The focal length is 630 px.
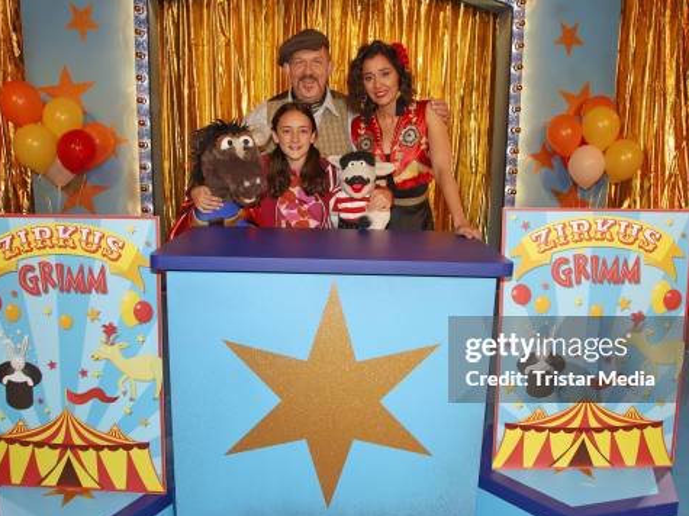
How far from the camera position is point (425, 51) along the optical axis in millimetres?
4784

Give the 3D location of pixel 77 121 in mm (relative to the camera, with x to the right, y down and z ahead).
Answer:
(-1577, -811, 3821)

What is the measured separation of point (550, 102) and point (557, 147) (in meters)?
0.37

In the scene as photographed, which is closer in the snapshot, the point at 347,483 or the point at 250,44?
the point at 347,483

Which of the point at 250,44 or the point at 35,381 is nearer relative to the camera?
the point at 35,381

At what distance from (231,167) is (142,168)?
221 cm

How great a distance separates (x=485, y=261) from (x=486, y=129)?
12.1ft

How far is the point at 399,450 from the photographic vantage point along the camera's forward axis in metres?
1.48

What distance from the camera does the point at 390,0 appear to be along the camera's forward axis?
4.71 m

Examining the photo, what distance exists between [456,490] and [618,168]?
2.86 m

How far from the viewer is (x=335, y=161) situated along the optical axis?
80.5 inches

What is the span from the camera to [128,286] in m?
1.53

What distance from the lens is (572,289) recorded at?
5.28ft

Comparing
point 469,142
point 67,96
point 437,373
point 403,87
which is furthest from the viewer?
point 469,142

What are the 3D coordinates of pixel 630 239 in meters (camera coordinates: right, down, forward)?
(0.73, -0.05, 1.60)

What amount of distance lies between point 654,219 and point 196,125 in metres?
3.86

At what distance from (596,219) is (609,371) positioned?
0.41 m

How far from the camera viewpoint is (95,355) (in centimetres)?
156

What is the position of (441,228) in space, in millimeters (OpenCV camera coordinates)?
(775, -236, 5022)

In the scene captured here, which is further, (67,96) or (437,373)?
(67,96)

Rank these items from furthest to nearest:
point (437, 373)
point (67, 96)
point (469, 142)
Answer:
point (469, 142) > point (67, 96) > point (437, 373)

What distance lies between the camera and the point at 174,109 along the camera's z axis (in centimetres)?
476

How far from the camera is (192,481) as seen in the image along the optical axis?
1502 mm
